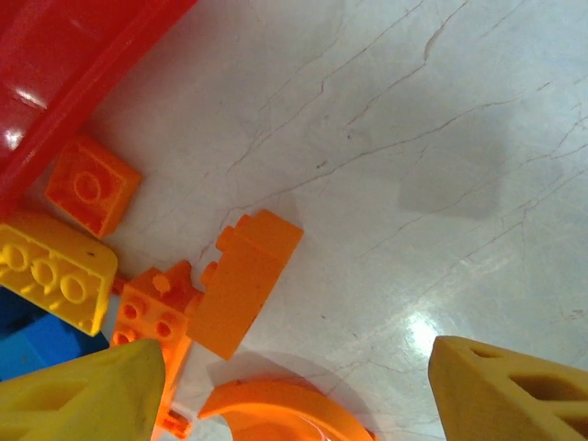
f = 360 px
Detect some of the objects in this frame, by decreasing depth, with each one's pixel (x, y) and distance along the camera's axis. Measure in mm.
1. blue toy brick: [48, 341], 178 mm
2. orange toy brick: [256, 410], 163 mm
3. yellow toy brick: [70, 275], 152 mm
4. orange toy brick: [92, 185], 151 mm
5. orange toy brick: [153, 304], 149 mm
6. orange toy brick: [255, 252], 121 mm
7. red plastic container: [59, 59], 106 mm

